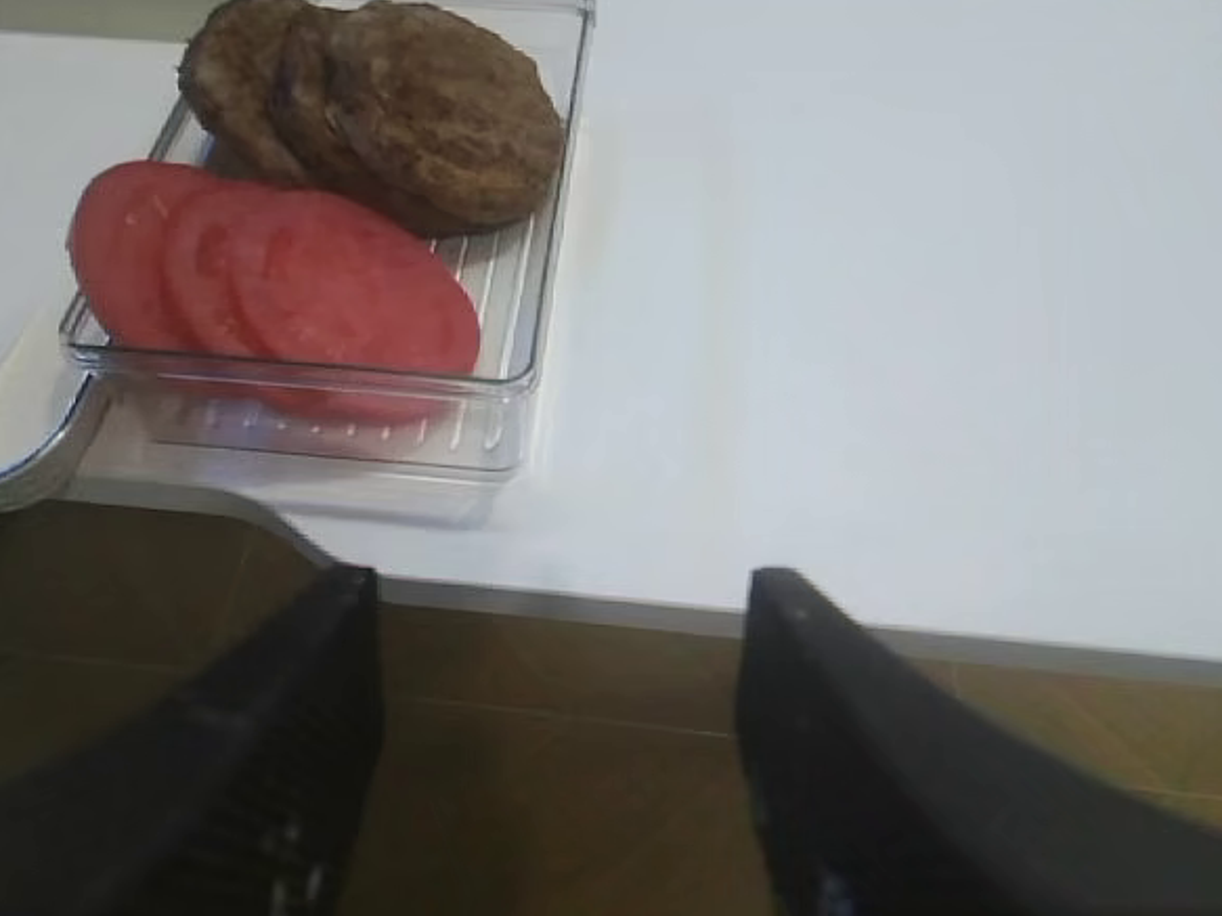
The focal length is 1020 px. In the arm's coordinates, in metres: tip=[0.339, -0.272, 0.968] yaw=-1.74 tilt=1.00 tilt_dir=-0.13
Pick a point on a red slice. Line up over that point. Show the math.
Red slice: pixel (114, 244)
Going straight down, the gripper lands at: (594, 905)
Offset right in the image ≈ -0.132 m
Offset up in the image ≈ 0.161 m
Image right, in the arm's axes = (cos(yaw), sin(yaw)) = (cos(-1.74), sin(-1.74)) = (-0.168, -0.986)
Image up, in the arm's axes = (-sin(yaw), cos(yaw)) = (0.986, -0.168)
Move = offset right * image right + offset up * image up = -0.132 * (-0.168, -0.986) + 0.161 * (0.986, -0.168) = (0.181, 0.103) m
Goal = tip + move = (0.339, -0.272) + (0.181, 0.103) = (0.520, -0.169) m
Distance to move = sqrt(0.181^2 + 0.103^2) = 0.208 m
Already lined up (within 0.02 m)? 0.208 >= 0.02, so no
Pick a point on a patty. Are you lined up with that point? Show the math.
Patty: pixel (441, 105)
Going straight down, the gripper lands at: (594, 905)
Offset right in the image ≈ -0.050 m
Offset up in the image ≈ 0.250 m
Image right, in the arm's axes = (cos(yaw), sin(yaw)) = (cos(-1.74), sin(-1.74)) = (-0.168, -0.986)
Image up, in the arm's axes = (-sin(yaw), cos(yaw)) = (0.986, -0.168)
Move = offset right * image right + offset up * image up = -0.050 * (-0.168, -0.986) + 0.250 * (0.986, -0.168) = (0.255, 0.007) m
Goal = tip + move = (0.339, -0.272) + (0.255, 0.007) = (0.594, -0.265) m
Distance to move = sqrt(0.255^2 + 0.007^2) = 0.255 m
Lined up (within 0.02 m)? 0.255 >= 0.02, so no
